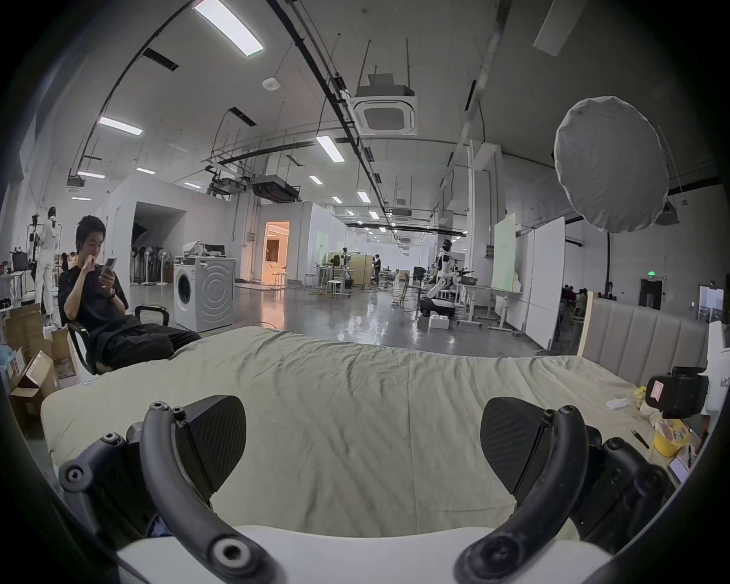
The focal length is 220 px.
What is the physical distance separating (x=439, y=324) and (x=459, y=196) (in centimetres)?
515.3

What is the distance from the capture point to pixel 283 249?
7294 mm

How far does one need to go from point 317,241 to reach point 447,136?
5441mm

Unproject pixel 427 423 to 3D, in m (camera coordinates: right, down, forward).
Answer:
(0.152, 0.321, 0.455)

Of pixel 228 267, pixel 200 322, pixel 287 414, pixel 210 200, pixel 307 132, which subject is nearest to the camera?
pixel 287 414

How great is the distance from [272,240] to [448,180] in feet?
21.641

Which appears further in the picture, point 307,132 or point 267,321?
point 307,132

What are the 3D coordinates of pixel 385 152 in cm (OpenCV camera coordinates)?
(68.5, -472.0, 628.7)

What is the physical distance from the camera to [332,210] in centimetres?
807.6

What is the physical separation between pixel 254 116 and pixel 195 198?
3.181m

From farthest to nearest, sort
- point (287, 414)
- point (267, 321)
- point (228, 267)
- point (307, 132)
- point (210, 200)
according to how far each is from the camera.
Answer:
point (210, 200) > point (307, 132) > point (267, 321) > point (228, 267) > point (287, 414)

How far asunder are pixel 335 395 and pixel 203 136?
27.211 ft

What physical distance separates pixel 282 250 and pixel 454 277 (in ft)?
19.263

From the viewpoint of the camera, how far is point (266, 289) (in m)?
5.984

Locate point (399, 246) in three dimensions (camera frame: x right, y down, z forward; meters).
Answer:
(1.213, -1.641, 7.537)

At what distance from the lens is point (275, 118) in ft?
14.158

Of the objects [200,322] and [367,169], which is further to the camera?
[367,169]

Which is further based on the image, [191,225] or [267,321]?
[191,225]

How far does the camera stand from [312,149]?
234.55 inches

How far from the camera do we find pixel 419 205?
7.801 metres

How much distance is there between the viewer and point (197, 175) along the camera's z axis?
549.5cm

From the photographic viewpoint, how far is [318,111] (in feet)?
13.344

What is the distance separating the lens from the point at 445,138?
16.526 ft
